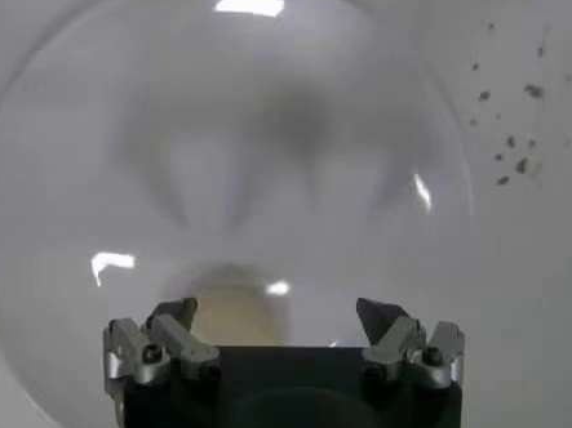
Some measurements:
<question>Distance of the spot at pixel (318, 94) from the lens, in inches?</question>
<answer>11.2</answer>
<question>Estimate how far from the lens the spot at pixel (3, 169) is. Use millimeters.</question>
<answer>240</answer>
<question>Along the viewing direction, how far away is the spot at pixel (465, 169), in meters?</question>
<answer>0.310</answer>
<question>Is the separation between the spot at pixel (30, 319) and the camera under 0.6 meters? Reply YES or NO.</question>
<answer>YES</answer>
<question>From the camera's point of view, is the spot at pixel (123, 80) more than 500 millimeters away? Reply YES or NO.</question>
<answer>NO</answer>
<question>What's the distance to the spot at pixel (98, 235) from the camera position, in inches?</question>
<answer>10.5</answer>
